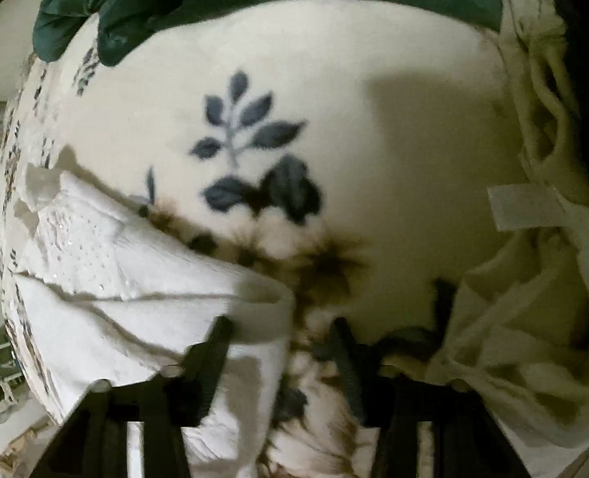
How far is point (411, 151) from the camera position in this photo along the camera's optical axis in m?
0.095

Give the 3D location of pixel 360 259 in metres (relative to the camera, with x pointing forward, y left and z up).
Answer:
(0.101, -0.027, -0.008)

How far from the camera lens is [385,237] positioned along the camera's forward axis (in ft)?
0.326

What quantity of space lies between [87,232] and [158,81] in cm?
10.4

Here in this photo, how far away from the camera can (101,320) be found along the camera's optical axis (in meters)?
0.125

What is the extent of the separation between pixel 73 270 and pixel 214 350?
13.7 centimetres

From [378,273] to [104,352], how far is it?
0.177 meters

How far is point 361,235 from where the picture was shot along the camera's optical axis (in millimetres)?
101

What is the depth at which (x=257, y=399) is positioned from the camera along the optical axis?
0.106m

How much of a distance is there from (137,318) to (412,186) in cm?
15.5

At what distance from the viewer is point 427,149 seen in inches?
3.70

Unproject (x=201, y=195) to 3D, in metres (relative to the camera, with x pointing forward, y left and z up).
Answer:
(0.112, 0.043, 0.021)

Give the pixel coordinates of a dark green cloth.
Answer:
(126, 17)

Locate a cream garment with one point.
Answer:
(527,307)

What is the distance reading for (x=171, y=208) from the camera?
4.54 inches

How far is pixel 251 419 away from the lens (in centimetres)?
10.7

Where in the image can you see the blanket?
(322,144)
